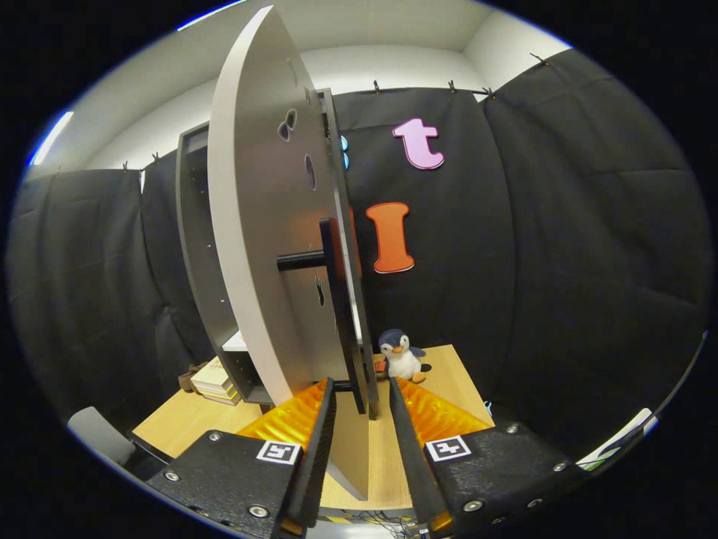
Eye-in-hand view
The wooden bench seen at <446, 374> has a depth from the camera of 678 mm.
The range from the camera to the toy penguin seen at <400, 353> is 693 mm.
Depth-wise, of point <466, 299> and point <227, 388>, the nearer is point <227, 388>.
The estimated depth of point <482, 163> from the camera is 750 mm.
The camera is separated from point <556, 202> by 608 mm.
Point <535, 402> sits 719 mm from the camera.
